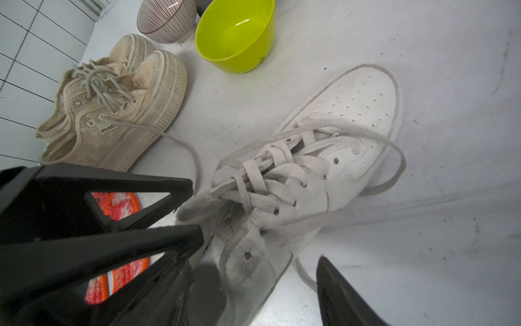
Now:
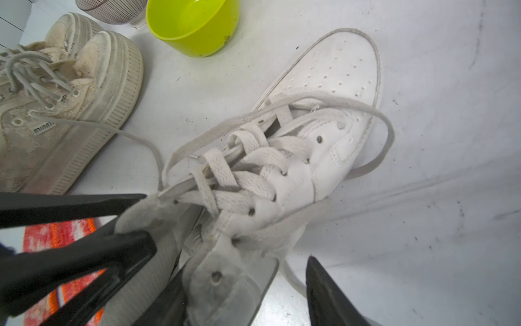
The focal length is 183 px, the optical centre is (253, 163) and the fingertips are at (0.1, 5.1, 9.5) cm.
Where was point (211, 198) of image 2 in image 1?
[247, 197]
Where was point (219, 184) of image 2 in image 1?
[253, 187]
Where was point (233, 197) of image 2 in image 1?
[263, 199]
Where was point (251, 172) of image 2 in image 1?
[278, 181]
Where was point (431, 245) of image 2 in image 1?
[444, 256]
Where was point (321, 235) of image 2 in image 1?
[339, 237]
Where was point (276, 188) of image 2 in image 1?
[296, 196]
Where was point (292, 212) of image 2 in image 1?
[308, 216]
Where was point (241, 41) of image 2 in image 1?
[274, 61]
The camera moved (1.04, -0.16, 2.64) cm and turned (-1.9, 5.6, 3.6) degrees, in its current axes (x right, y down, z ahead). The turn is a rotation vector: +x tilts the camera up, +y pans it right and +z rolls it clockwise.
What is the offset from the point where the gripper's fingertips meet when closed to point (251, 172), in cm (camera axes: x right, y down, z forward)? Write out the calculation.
In image 1: (278, 181)
Lens distortion: small, but non-square pixels can throw off triangulation
Estimated depth ≈ 9.6 cm
Right of the camera = (x - centre x) · depth / focal length = (251 - 253) · 9.6 / 183 = -0.1 cm
Down from the camera = (y - centre y) · depth / focal length = (172 - 163) · 9.6 / 183 = 0.5 cm
From the fingertips = (right, down, depth) - fingertips = (-0.1, 0.5, 9.6) - (0.1, 5.1, 9.5) = (-0.2, -4.6, 0.1) cm
Between the fingers? no
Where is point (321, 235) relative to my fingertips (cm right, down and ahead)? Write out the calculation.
In image 1: (339, 237)
Lens distortion: small
Without the rotation = (339, 237) rotated by (1.9, -5.6, -3.6) degrees = (321, 223)
Parallax in y = 223 - 235 = -12 px
Pixels from centre = 223 - 163 = 60 px
Depth = (focal length · move down - pixels from centre · move ahead) / parallax = (183 · (-0.16) - 60 · 2.64) / (-12) = (-29.28 - 158.4) / (-12) = -187.68 / (-12) = 15.6 cm
Right of the camera ≈ 5.9 cm
Down from the camera ≈ 5.7 cm
From the fingertips = (right, down, depth) - fingertips = (5.9, 5.7, 15.6) - (0.1, 5.1, 9.5) = (5.8, 0.6, 6.1) cm
Between the fingers? no
